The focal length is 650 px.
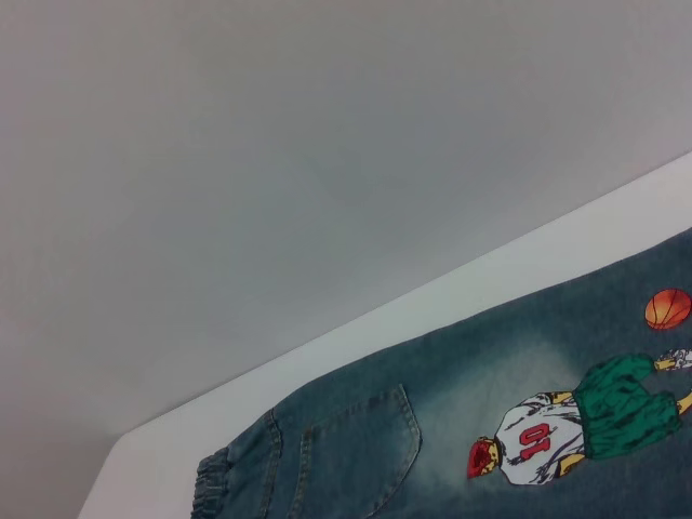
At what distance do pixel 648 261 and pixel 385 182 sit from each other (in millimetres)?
203

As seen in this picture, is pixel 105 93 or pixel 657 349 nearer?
pixel 657 349

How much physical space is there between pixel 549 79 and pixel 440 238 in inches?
6.64

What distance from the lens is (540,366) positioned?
1.400 ft

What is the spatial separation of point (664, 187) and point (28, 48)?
0.461 metres

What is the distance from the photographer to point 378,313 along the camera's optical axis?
63.6 cm

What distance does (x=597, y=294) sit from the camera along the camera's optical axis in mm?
430

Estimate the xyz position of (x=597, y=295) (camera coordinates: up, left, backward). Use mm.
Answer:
(-22, -158, -429)

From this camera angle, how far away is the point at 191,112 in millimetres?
496

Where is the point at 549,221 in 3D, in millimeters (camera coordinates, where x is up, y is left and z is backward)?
(33, -158, -532)

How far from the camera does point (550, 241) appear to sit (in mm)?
518

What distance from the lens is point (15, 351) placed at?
30.88 inches

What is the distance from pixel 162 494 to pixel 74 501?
0.499 metres

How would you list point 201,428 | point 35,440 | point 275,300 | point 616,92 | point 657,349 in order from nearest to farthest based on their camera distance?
point 657,349, point 616,92, point 275,300, point 201,428, point 35,440

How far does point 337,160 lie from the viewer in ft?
1.684

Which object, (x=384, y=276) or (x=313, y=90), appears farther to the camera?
(x=384, y=276)

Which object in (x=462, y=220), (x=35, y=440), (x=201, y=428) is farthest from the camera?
(x=35, y=440)

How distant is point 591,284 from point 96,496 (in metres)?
0.719

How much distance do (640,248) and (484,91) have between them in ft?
0.489

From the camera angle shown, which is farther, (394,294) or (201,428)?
(201,428)

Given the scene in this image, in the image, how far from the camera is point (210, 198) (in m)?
0.561

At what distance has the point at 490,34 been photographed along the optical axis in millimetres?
422

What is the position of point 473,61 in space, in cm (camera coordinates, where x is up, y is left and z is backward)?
(13.3, -7.8, -43.7)
